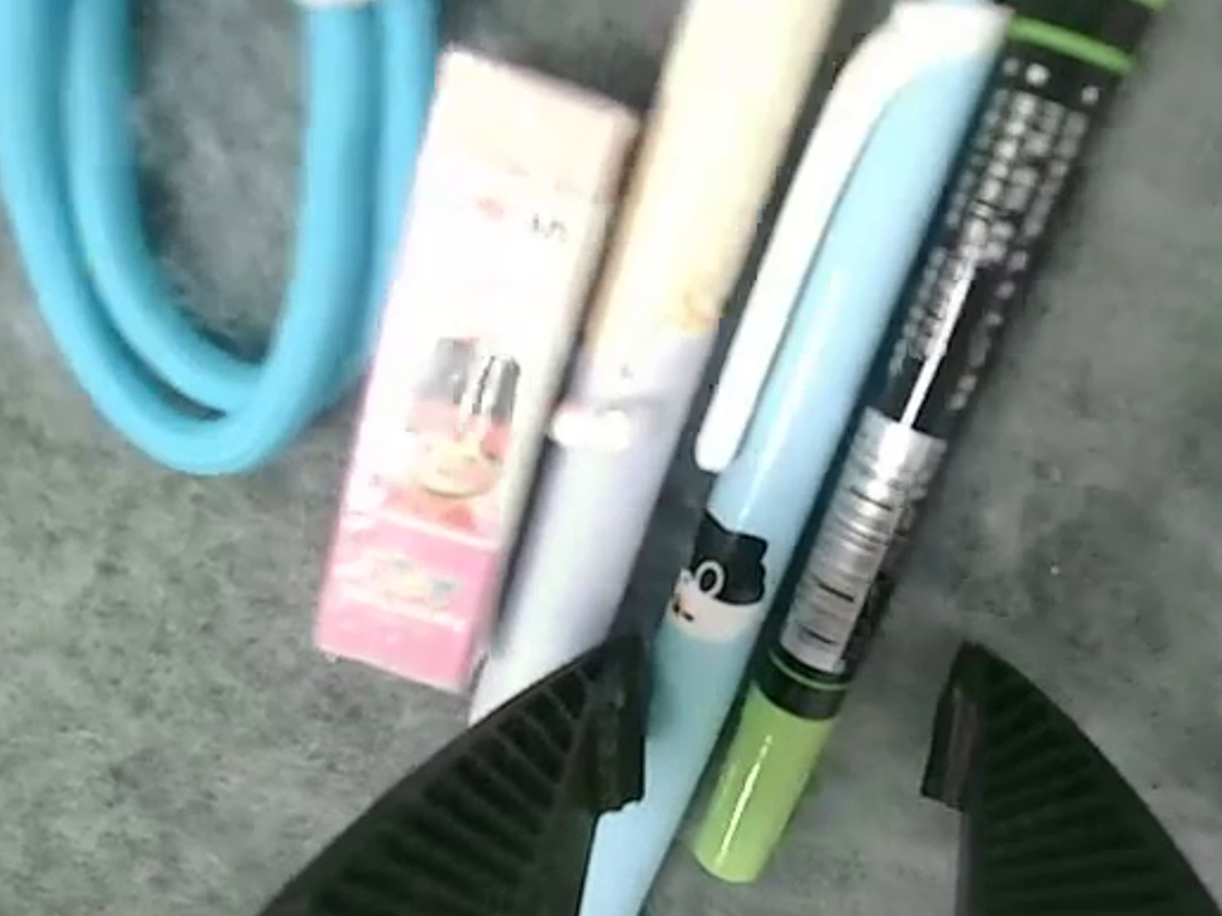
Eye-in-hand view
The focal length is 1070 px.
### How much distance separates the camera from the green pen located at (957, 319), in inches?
4.1 inches.

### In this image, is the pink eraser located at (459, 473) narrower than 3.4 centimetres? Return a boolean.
True

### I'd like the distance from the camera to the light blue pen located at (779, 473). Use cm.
11.1 centimetres.

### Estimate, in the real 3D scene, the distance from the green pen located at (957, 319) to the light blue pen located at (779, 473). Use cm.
2.4 centimetres.

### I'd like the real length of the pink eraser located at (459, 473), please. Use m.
0.059 metres.

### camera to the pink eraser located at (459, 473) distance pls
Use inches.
4.0 inches.

